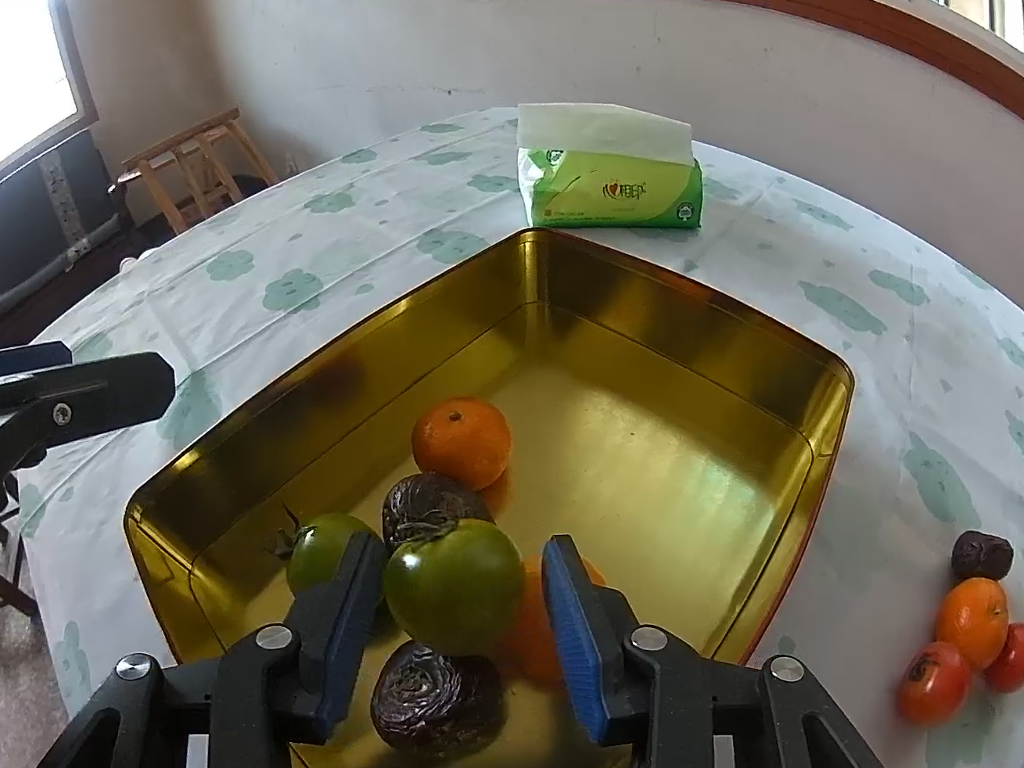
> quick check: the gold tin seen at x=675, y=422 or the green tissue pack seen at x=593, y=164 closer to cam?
the gold tin
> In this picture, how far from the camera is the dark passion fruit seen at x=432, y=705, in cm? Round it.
11 cm
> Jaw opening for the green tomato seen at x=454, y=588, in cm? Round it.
4 cm
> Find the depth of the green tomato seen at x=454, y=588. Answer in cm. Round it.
11 cm
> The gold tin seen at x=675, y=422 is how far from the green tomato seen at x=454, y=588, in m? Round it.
0.14 m
